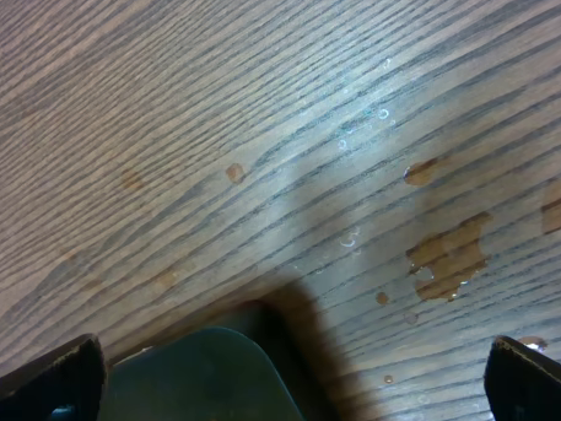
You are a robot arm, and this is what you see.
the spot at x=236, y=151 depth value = 197 mm.
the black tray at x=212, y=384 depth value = 181 mm.
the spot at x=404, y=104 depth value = 170 mm.
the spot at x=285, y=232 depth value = 198 mm.
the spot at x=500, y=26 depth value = 154 mm.
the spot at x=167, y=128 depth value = 206 mm.
